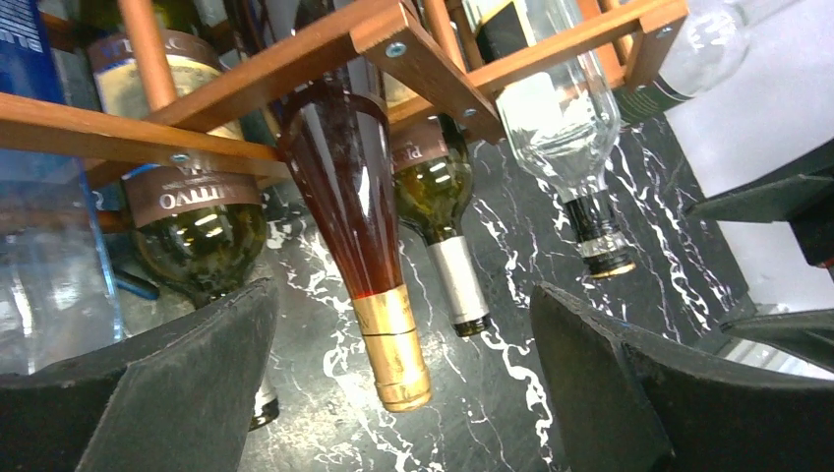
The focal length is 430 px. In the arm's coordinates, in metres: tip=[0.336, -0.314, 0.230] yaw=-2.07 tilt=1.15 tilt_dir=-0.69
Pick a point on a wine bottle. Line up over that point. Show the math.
Wine bottle: pixel (331, 118)
Spot straight below the gripper: (346, 306)
Offset right in the picture ≈ -0.019 m
Offset up in the picture ≈ 0.087 m
Picture right, in the arm's axes = (cos(yaw), sin(yaw)) = (cos(-2.07), sin(-2.07)) = (-0.479, -0.878)
Picture up, in the arm's axes = (-sin(yaw), cos(yaw)) = (0.878, -0.479)
Move = offset right × picture right + offset up × picture up = -0.019 × (-0.479, -0.878) + 0.087 × (0.878, -0.479) = (0.085, -0.025) m
Target = tip + move = (0.336, -0.314) + (0.085, -0.025) = (0.421, -0.339) m
Length of the move = √(0.085² + (-0.025)²) = 0.089 m
Lined up already (within 0.02 m)? 0.089 ≥ 0.02, so no
